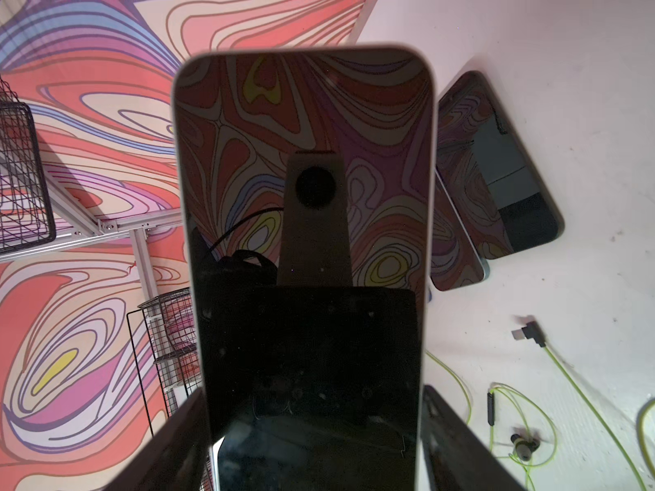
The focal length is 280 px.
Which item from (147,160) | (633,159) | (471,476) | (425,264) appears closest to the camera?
(471,476)

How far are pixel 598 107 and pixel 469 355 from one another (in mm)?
245

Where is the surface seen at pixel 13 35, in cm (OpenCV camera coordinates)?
(-32.0, -20.0, 26.6)

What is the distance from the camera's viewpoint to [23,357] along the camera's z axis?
0.53 m

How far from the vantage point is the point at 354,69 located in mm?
76

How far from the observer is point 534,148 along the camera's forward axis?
222mm

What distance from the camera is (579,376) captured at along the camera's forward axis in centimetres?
23.2

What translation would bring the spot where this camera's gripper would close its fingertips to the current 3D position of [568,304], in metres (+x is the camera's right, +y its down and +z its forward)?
(0.195, -0.007, 0.131)

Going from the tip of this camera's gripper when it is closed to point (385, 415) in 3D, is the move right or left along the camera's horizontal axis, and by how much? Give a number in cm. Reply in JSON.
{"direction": "right", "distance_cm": 2.2}

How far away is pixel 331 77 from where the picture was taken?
3.04 inches

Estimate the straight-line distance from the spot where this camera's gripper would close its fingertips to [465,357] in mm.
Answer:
296

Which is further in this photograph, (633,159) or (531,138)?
(531,138)

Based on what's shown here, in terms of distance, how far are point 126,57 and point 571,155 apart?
46.5cm

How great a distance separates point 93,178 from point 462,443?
2.142 feet

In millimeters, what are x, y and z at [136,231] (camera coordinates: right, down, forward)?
(-468, -32, 653)

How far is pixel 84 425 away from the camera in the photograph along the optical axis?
0.55 m

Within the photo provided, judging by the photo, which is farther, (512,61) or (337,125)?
(512,61)

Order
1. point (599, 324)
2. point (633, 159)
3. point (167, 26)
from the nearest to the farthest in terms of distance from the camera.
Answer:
point (633, 159) < point (599, 324) < point (167, 26)

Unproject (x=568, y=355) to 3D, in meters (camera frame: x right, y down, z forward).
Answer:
(0.198, 0.084, 0.235)

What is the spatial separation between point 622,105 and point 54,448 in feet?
3.05

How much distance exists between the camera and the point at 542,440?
27.1 centimetres

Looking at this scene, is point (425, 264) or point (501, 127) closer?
point (425, 264)

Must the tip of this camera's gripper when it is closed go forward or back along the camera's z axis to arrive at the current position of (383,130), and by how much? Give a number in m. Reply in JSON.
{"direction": "back", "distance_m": 0.017}

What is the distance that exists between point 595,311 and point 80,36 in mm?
542

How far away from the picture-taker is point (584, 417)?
236 mm

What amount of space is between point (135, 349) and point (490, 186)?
29.00 inches

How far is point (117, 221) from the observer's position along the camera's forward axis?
0.64 m
